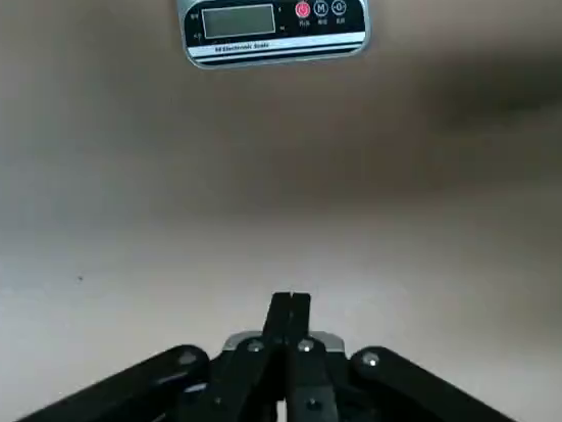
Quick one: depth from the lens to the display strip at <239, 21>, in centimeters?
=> 30.4 cm
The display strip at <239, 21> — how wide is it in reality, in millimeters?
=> 23 mm
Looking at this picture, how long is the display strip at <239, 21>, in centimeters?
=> 5.4 cm
